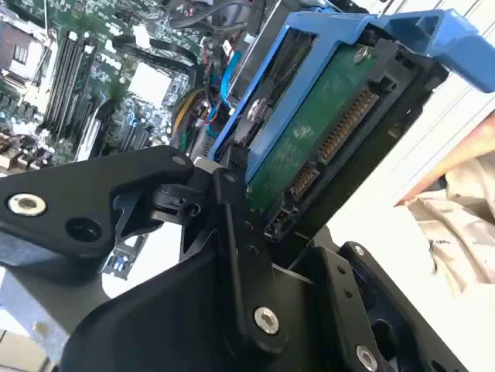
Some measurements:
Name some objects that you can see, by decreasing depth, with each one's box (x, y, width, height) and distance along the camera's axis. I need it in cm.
green computer motherboard: [6, 0, 198, 164]; 39.8 cm
blue cable: [220, 50, 21, 57]; 31.4 cm
black cable: [211, 34, 13, 45]; 29.6 cm
black cable: [112, 35, 85, 30]; 26.0 cm

